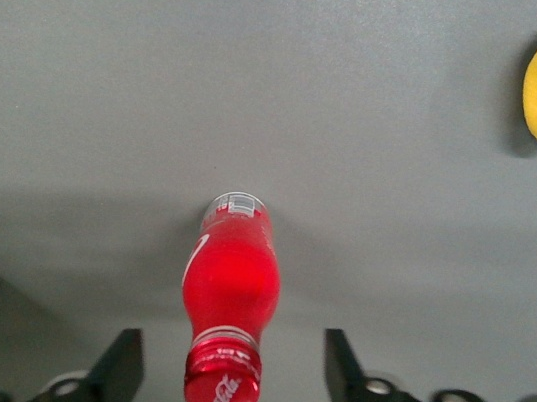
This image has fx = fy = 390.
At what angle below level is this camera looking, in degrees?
74

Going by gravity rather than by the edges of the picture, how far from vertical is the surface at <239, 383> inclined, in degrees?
84

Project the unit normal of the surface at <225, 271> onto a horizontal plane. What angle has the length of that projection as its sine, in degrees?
61

